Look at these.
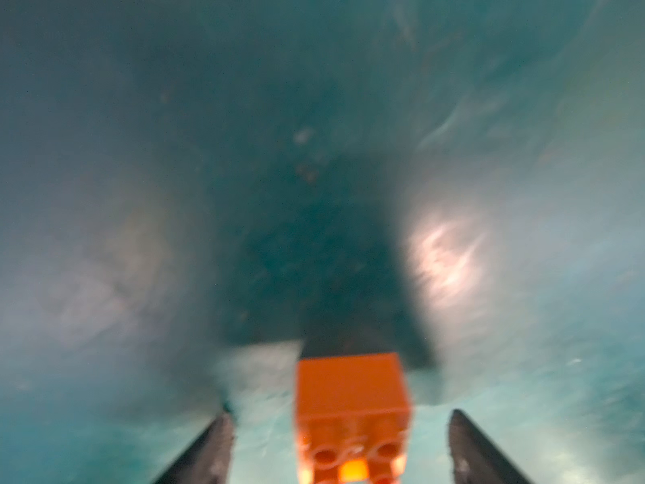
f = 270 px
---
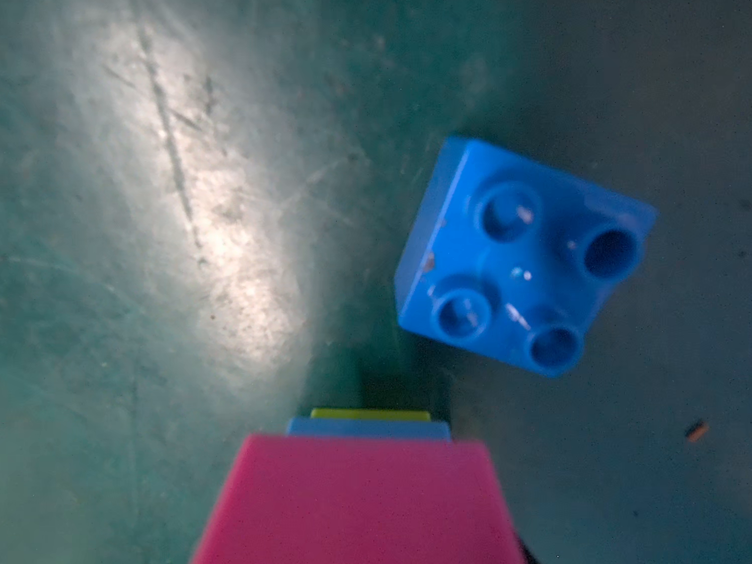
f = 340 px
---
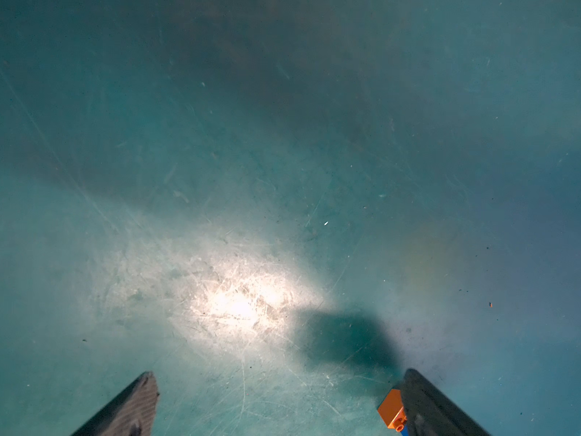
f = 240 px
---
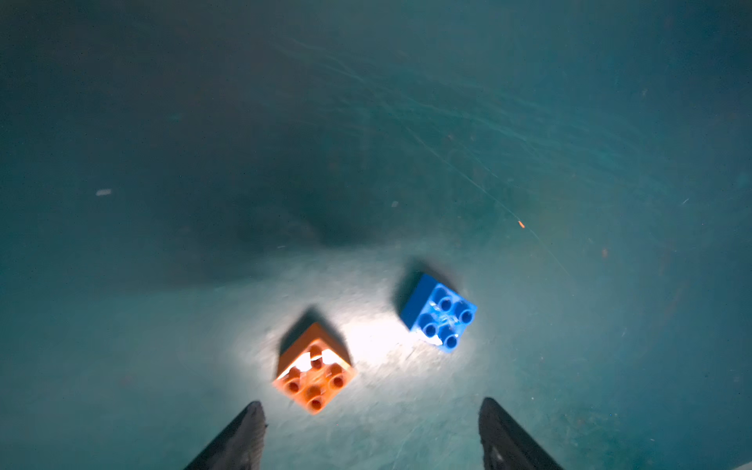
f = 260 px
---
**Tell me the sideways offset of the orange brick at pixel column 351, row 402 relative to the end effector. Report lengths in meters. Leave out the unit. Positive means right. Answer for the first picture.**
+0.003

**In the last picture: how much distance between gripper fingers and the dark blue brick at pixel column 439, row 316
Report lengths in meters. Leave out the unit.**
0.069

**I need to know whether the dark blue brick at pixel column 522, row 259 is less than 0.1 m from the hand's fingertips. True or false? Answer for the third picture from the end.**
True

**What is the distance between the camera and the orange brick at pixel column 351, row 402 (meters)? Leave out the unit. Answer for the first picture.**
0.072

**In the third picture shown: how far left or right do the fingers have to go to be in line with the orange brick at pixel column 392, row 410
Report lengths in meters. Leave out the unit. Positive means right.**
+0.125

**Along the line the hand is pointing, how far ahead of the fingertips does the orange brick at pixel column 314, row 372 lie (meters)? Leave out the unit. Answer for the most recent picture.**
0.033

